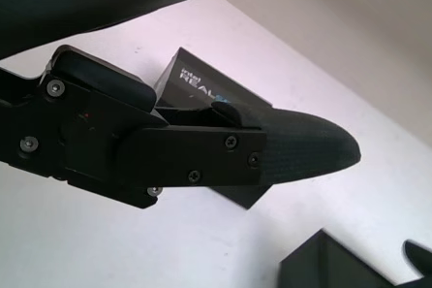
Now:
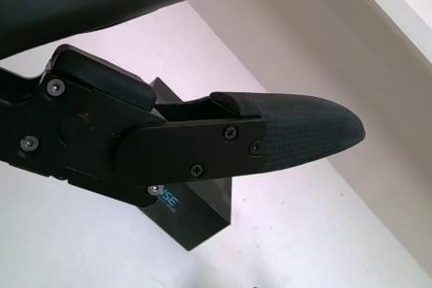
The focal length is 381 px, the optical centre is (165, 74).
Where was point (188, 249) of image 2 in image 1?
[246, 208]
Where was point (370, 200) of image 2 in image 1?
[430, 139]
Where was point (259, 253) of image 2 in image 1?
[321, 203]
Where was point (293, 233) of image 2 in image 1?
[353, 180]
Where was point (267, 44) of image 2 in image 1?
[288, 2]
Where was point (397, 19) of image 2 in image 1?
out of view
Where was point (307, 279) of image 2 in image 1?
[378, 222]
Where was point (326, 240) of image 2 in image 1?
[391, 183]
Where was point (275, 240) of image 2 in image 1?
[336, 189]
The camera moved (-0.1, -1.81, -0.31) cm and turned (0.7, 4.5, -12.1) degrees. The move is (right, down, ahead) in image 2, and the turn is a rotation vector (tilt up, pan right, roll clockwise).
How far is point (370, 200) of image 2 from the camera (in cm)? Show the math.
Match in image 1: (430, 139)
Lens distortion: small
Without the rotation = (430, 139) rotated by (-0.7, -4.5, 12.1) degrees = (370, 189)
Shift in y = 189 - 200 = -11 px
Pixels from centre = 189 - 74 = 115 px
Depth = (focal length * move down - pixels from centre * move ahead) / shift = (381 * (-1.81) - 115 * (-0.31)) / (-11) = (-689.61 - (-35.65)) / (-11) = -653.96 / (-11) = 59.5 cm
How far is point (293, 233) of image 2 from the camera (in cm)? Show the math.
Match in image 1: (353, 180)
Lens distortion: small
Without the rotation = (353, 180) rotated by (-0.7, -4.5, 12.1) degrees = (292, 214)
Shift in y = 214 - 233 = -19 px
Pixels from centre = 214 - 74 = 140 px
Depth = (focal length * move down - pixels from centre * move ahead) / shift = (381 * (-1.81) - 140 * (-0.31)) / (-19) = (-689.61 - (-43.4)) / (-19) = -646.21 / (-19) = 34.0 cm
